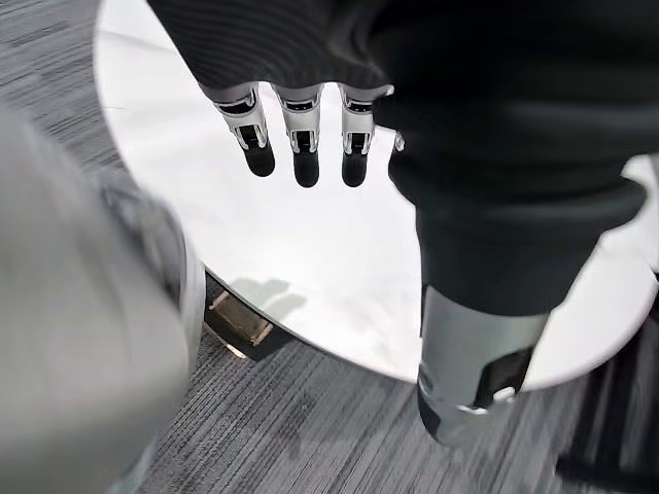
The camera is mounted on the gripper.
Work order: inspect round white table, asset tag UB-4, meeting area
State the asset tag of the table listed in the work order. UB-4
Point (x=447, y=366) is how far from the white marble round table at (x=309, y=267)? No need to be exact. roughly 24 cm
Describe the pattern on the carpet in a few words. Grey streaks or stripes
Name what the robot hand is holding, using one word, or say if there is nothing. Nothing
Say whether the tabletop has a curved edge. Yes, it does.
